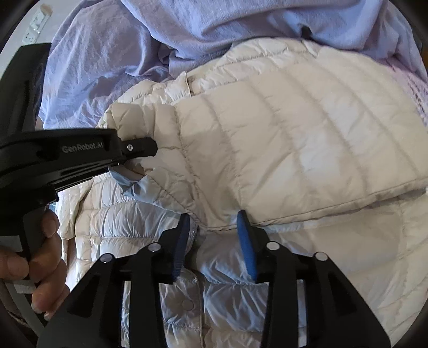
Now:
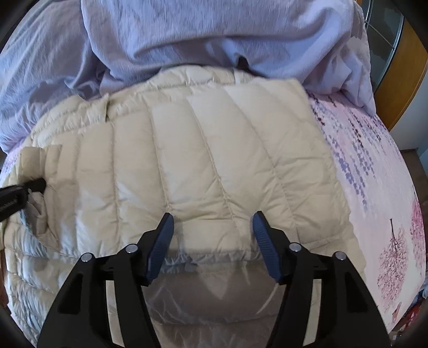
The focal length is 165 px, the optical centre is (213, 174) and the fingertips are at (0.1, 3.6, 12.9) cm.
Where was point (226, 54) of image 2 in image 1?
[290, 26]
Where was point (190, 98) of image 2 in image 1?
[275, 66]
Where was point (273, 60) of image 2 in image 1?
[333, 27]
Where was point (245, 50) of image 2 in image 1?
[307, 20]
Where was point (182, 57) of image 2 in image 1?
[251, 31]
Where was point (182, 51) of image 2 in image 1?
[249, 25]
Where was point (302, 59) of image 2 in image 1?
[357, 25]
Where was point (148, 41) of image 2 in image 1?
[214, 19]
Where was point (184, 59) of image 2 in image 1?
[253, 32]
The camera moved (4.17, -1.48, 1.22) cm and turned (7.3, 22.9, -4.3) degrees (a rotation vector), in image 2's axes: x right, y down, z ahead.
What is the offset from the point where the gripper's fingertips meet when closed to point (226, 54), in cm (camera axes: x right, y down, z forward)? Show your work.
Same point in image 1: (290, 26)
Lens distortion: too large to triangulate
Estimated depth ≈ 21.7 cm
Right of the camera ≈ 2.2 cm
Down from the camera ≈ -19.6 cm
Offset = (right, down, depth) - fingertips = (2.2, -19.6, 21.7) - (0.1, 3.6, 12.9) = (2.1, -23.2, 8.8) cm
If I closed now, would that point be between the fingertips? no
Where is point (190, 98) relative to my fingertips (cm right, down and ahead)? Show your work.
Same point in image 1: (275, 66)
Lens distortion: too large to triangulate
Estimated depth ≈ 18.0 cm
Right of the camera ≈ -2.7 cm
Down from the camera ≈ -9.1 cm
Offset = (right, down, depth) - fingertips = (-2.7, -9.1, 18.0) - (0.1, 3.6, 12.9) = (-2.8, -12.7, 5.1) cm
If I closed now, would that point be between the fingertips? no
